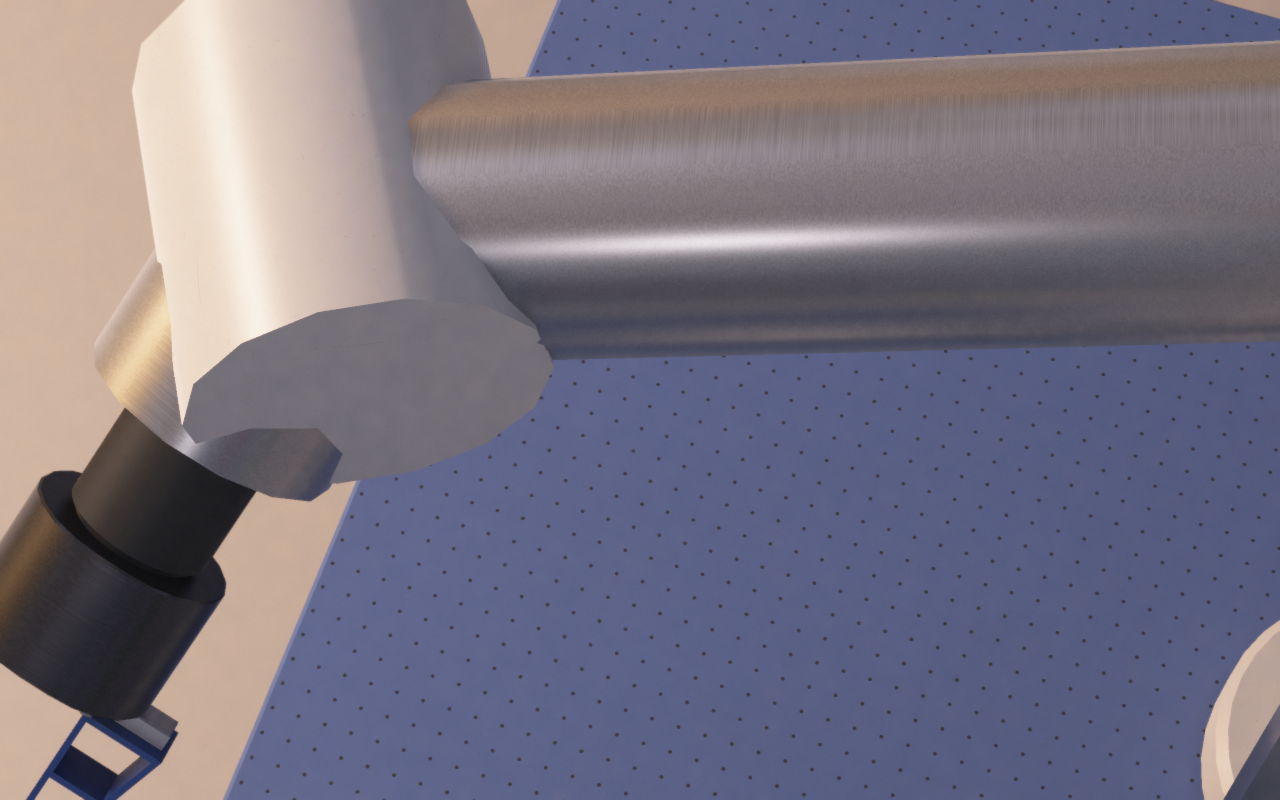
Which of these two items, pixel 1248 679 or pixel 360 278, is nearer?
pixel 360 278

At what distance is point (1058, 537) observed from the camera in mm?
1190

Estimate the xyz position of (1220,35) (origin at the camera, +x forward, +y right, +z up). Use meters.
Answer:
(1.308, 0.257, 0.161)

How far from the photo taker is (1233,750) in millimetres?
1112

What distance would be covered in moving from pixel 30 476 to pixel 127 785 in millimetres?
1166

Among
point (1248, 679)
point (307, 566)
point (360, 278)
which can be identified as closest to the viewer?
point (360, 278)

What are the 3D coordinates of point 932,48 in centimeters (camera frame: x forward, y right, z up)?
(130.0, 12.9, 15.5)

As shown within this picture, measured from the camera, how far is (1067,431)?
121.3cm

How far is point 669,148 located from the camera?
79.5cm

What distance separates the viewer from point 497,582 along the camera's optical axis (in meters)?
1.17

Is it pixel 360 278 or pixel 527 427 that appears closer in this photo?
pixel 360 278

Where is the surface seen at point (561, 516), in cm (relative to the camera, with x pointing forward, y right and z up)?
(118.8, -3.2, -4.7)

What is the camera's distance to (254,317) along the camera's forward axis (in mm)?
791

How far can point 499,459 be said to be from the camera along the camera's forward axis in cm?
119.9

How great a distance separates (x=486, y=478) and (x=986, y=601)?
207mm

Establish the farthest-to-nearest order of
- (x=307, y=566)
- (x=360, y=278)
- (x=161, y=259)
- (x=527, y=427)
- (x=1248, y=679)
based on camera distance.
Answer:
1. (x=307, y=566)
2. (x=527, y=427)
3. (x=1248, y=679)
4. (x=161, y=259)
5. (x=360, y=278)

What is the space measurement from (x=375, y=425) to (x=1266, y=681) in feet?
1.42

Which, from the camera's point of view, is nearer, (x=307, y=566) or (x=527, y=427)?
(x=527, y=427)

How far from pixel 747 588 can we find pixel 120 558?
1.208ft

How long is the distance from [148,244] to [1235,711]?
1.17m

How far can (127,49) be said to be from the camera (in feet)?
7.20

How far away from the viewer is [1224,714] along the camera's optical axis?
112.1cm

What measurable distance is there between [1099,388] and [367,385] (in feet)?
1.57
